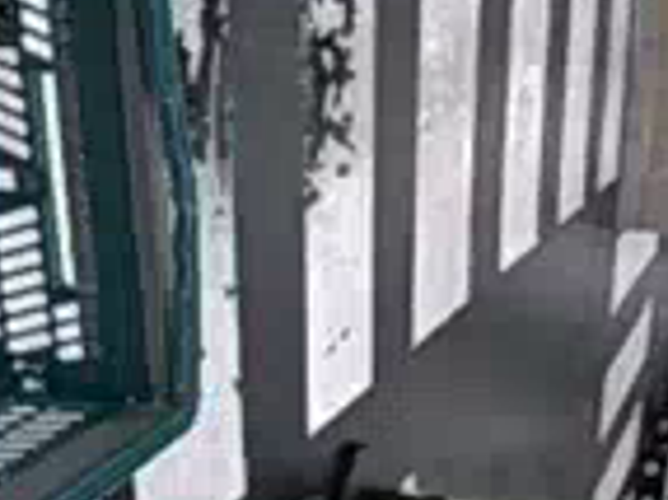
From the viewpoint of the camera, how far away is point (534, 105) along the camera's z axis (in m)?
4.289

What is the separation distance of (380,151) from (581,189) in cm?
271.9

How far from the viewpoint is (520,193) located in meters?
4.262

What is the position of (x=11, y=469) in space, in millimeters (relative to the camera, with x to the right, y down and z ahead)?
(-118, 82, 376)

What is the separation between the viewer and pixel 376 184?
2.865 m

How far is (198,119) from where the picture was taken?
80.74 inches

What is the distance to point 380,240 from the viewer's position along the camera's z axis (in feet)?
9.710

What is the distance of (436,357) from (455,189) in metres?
0.588

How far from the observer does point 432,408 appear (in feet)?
11.667

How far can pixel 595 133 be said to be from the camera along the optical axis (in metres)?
5.475

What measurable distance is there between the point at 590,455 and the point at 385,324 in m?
4.230

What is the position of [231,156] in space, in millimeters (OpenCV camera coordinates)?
(-211, -192, 2175)

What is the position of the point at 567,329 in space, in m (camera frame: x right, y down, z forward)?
(1.283, 0.438, 5.472)

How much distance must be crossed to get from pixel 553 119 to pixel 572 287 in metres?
1.174

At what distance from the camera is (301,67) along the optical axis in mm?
2401

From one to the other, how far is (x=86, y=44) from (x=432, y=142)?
113.64 inches

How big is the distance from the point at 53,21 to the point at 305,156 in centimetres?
208.3

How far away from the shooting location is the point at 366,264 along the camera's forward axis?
288.7 cm
